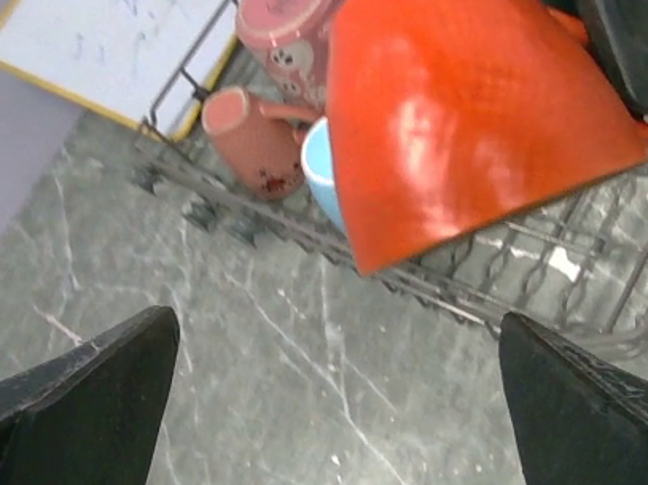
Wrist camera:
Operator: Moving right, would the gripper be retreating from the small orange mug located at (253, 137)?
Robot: yes
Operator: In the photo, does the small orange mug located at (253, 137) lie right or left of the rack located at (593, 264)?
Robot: left
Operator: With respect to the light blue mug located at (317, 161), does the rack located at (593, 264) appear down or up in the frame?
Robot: down
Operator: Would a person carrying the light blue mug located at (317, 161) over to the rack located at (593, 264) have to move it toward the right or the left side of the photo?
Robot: right
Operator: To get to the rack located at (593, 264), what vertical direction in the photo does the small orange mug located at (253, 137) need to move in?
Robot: down
